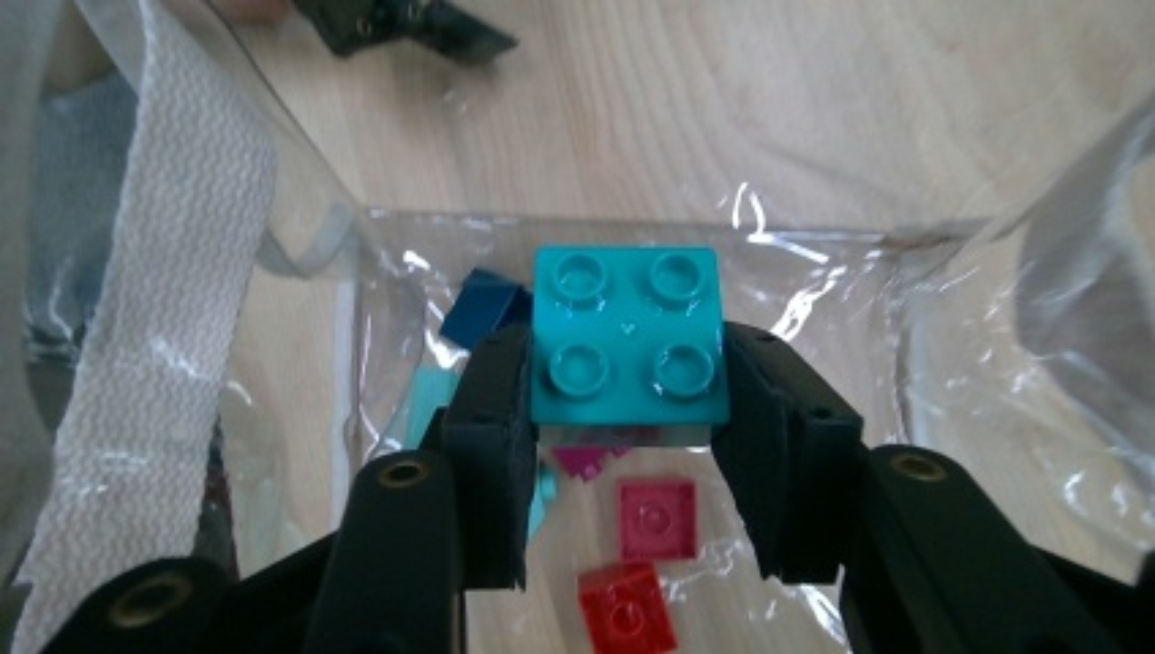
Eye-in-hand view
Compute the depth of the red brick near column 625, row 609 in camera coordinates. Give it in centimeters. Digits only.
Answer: 22.5
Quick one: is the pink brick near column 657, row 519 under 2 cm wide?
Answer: Nope
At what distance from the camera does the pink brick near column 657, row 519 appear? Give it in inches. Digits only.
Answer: 9.3
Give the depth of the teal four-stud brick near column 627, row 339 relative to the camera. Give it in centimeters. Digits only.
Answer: 10.3
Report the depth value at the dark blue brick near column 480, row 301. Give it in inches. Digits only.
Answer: 8.9
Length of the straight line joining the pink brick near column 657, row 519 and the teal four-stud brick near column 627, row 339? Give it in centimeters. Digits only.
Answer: 15.5
